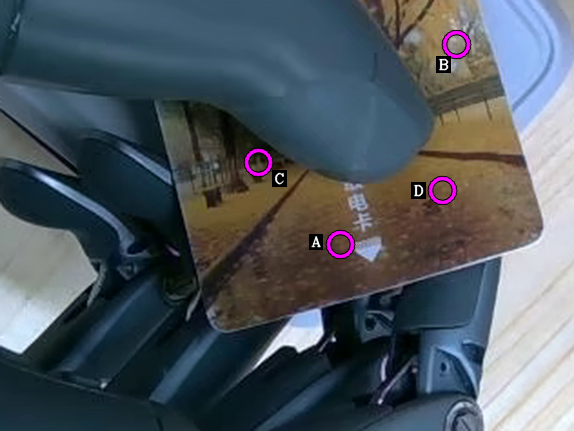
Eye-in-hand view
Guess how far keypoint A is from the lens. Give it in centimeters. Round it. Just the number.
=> 13
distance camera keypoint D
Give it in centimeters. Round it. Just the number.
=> 13
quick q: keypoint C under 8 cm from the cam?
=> nope
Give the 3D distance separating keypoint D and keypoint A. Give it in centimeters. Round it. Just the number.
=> 2
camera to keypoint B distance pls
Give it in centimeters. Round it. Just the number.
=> 13
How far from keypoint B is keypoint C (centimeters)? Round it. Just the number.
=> 4
